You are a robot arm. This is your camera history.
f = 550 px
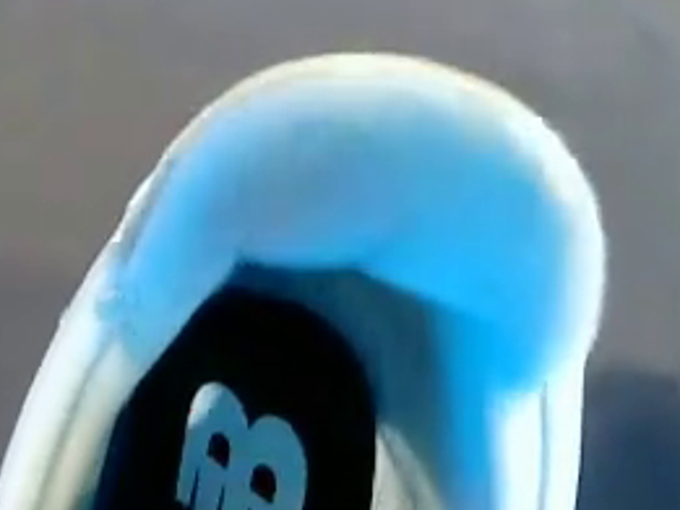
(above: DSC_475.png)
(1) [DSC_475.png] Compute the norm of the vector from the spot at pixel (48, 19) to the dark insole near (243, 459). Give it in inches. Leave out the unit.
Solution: 7.0
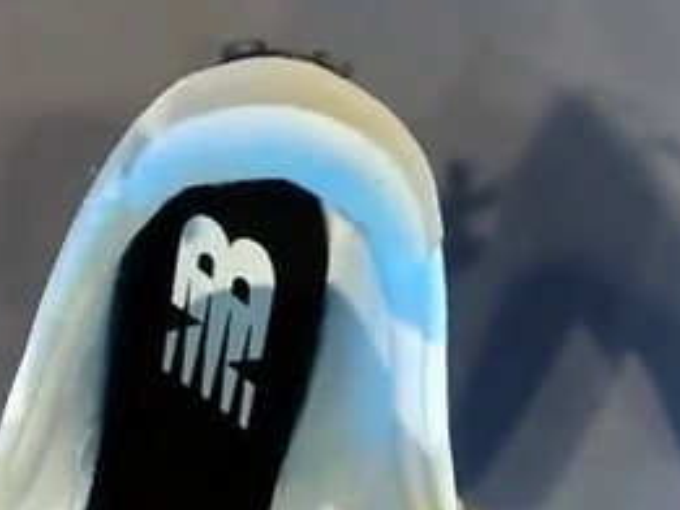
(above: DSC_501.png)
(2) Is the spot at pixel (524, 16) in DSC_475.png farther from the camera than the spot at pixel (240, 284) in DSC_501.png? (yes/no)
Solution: Yes
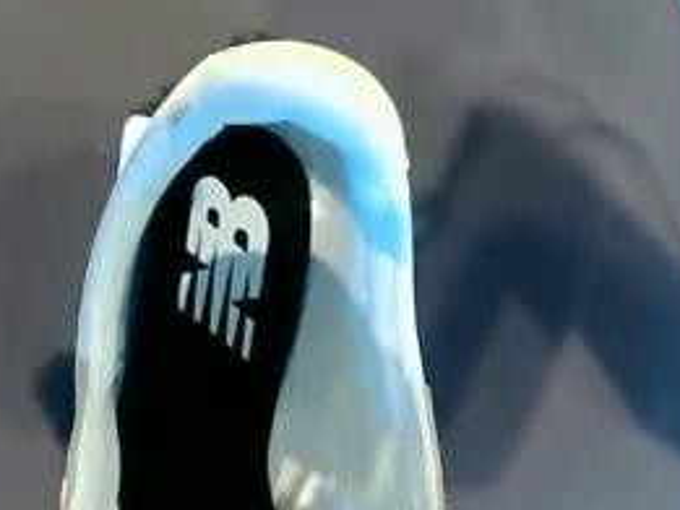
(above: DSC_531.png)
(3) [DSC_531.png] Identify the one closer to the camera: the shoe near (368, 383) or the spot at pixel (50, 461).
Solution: shoe near (368, 383)
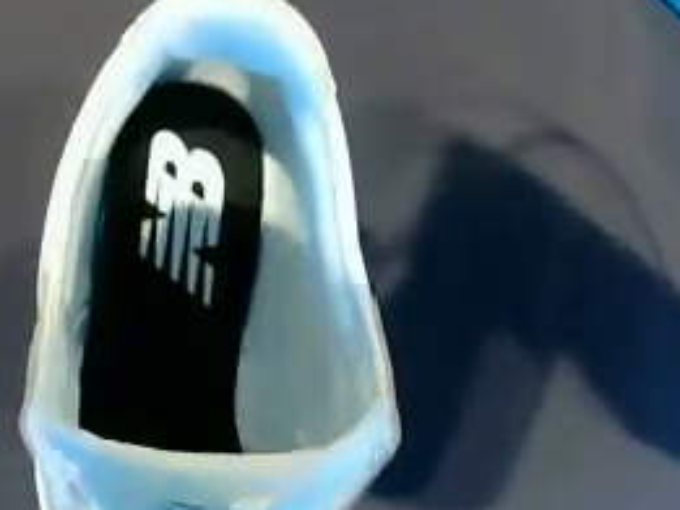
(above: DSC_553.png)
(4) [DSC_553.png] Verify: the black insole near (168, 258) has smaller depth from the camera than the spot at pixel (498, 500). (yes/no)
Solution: Yes
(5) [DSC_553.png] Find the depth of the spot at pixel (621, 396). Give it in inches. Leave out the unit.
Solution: 12.0
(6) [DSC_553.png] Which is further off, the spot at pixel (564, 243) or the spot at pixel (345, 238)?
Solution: spot at pixel (564, 243)
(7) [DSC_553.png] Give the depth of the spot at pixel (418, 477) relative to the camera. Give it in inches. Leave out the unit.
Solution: 10.1
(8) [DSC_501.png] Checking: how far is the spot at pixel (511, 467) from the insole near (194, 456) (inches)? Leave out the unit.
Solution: 6.0
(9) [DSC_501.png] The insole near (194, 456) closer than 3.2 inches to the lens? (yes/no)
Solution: No
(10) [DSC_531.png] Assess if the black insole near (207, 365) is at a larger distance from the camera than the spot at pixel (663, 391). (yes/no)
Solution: No
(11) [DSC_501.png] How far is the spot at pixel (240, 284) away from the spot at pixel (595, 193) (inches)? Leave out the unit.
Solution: 6.9
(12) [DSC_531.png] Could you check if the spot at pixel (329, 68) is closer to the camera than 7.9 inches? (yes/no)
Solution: Yes
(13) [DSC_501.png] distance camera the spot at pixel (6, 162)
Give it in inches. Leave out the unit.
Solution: 6.5
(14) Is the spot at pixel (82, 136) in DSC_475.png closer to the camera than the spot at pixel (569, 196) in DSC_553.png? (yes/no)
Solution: Yes
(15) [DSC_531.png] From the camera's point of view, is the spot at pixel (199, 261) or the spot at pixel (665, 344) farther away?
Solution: spot at pixel (665, 344)
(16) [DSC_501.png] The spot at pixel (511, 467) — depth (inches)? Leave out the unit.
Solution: 9.0
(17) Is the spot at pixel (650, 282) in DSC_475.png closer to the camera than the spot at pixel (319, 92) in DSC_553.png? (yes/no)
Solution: No
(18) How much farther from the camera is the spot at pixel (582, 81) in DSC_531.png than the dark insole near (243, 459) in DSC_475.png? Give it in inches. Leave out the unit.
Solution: 6.8
